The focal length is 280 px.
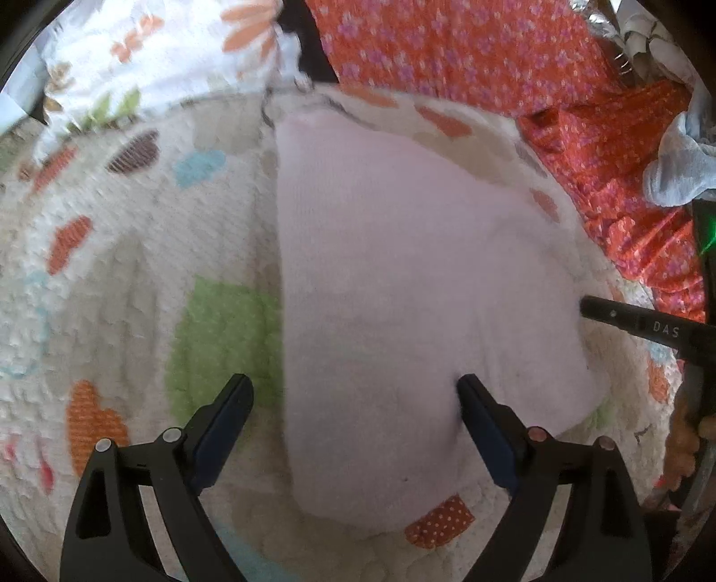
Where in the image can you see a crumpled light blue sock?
(680, 166)

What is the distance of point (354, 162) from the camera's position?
0.166 m

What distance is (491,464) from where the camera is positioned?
7.1cm

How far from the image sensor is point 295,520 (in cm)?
9.5

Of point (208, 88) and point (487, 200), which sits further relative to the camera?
point (208, 88)

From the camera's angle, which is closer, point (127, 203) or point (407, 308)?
point (407, 308)

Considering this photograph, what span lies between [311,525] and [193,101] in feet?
1.388

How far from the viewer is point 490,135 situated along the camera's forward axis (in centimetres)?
34.3

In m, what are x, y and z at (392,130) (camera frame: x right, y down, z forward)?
(0.044, -0.193, 0.270)

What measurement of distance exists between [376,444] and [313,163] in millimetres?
163

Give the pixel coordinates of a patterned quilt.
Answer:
(112, 251)

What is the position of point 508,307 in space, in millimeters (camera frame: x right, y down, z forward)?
(97, 5, 155)

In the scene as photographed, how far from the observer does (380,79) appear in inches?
14.56

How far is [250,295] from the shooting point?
0.147 m

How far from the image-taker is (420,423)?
113 mm

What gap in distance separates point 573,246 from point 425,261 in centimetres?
28.6

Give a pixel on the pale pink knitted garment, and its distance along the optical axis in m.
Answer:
[403,278], 0.140 m

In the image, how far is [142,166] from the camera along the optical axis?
184 millimetres

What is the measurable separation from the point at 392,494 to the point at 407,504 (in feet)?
0.036

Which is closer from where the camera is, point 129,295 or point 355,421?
point 355,421
